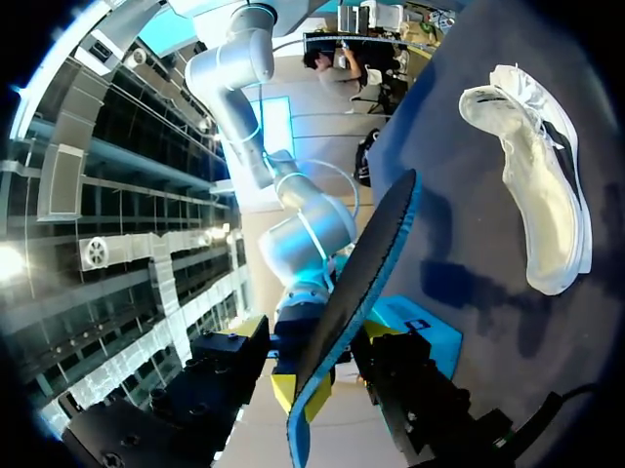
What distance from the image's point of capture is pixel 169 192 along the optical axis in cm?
450.4

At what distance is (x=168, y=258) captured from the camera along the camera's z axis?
4.037 m

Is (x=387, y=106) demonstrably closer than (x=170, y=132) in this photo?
Yes

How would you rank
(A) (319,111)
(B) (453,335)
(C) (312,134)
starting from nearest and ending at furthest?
1. (B) (453,335)
2. (A) (319,111)
3. (C) (312,134)

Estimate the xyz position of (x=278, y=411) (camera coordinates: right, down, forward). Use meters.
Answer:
(-0.313, 1.697, 1.479)

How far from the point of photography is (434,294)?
0.465 meters

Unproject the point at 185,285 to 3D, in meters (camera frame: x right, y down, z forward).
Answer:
(-3.482, 1.283, 4.872)

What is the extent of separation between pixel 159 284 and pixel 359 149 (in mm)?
4659

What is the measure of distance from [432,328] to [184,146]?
676.1cm

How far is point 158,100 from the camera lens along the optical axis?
3.573m

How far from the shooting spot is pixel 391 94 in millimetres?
1749

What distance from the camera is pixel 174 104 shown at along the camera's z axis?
408.0 centimetres

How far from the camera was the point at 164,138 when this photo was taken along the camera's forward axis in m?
4.083

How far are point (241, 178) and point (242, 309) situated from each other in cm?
622.3

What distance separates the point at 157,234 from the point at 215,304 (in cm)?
291.3

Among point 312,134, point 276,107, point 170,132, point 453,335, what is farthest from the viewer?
point 170,132

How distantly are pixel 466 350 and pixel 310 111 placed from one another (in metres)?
2.275

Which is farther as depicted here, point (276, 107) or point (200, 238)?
point (200, 238)

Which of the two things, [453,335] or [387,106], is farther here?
[387,106]

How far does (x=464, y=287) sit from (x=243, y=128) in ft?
1.971

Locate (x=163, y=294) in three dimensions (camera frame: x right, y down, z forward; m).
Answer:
(-3.331, 1.270, 3.692)

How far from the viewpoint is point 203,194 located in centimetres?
599.1

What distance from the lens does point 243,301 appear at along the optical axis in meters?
6.886
